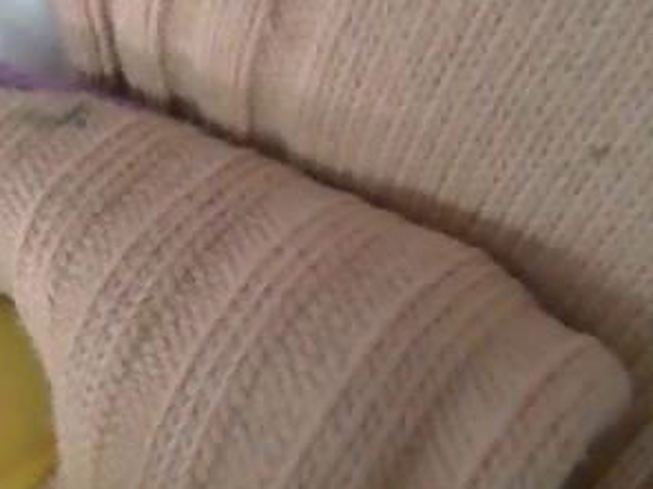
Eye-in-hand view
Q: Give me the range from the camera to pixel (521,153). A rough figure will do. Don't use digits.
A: eight centimetres
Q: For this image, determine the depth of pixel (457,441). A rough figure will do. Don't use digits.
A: six centimetres
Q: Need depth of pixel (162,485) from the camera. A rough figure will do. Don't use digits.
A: seven centimetres
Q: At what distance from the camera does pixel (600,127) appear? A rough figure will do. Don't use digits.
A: seven centimetres
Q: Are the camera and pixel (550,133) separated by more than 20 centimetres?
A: no
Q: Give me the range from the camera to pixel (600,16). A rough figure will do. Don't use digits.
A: seven centimetres
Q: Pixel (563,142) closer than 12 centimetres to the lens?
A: yes
